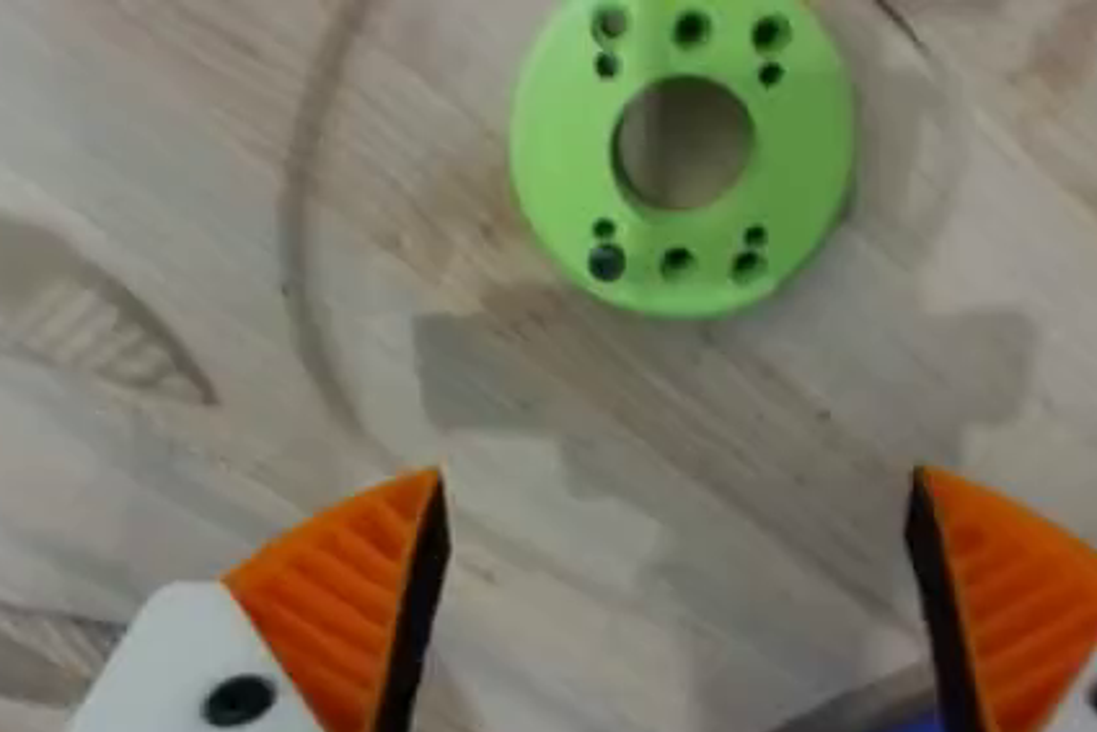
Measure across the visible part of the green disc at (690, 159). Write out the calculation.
Physical span ≈ 8.6 cm
Endpoints: (513, 159), (852, 159)
Span in pixels = 852 − 513 = 339 px
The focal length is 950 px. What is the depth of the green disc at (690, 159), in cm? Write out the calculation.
Depth = focal length × physical span ÷ span in pixels = 950 × 8.6 ÷ 339 = 24.1 cm
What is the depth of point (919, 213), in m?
0.267
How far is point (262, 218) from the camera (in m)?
0.264
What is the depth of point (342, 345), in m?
0.282
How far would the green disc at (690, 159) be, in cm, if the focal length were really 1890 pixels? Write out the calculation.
Depth = focal length × physical span ÷ span in pixels = 1890 × 8.6 ÷ 339 = 47.9 cm
